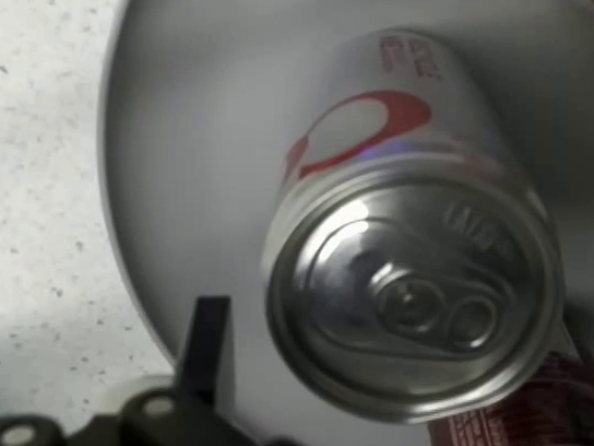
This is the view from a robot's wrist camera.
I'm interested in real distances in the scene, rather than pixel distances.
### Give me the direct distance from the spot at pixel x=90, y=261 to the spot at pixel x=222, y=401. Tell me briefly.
About 15.0 cm, straight-line.

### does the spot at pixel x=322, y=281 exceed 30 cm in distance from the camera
no

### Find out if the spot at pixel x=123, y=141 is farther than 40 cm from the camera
no

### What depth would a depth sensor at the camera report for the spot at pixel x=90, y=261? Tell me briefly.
About 26.9 cm.

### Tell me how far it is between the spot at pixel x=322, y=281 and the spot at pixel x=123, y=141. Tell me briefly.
Roughly 12.4 cm.

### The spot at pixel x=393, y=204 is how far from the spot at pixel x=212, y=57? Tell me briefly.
About 11.6 cm.

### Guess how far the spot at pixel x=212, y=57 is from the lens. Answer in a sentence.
The camera is 23.7 cm from the spot at pixel x=212, y=57.

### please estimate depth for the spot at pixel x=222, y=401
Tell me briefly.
Somewhere near 13.2 cm.

